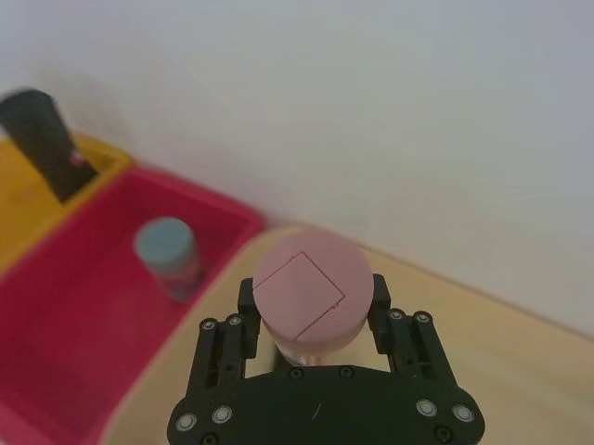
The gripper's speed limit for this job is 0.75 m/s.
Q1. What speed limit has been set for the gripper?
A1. 0.75 m/s

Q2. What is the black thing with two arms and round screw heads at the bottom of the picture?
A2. A robot gripper

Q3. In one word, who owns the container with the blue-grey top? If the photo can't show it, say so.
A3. Unknown

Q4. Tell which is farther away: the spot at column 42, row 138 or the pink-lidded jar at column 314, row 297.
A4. spot at column 42, row 138

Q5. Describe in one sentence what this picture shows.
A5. A black gripper holds a round pink-topped object over a light wooden-looking surface, with red and yellow bins to the left and a pale wall behind.

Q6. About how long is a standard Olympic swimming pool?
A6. 50 metres

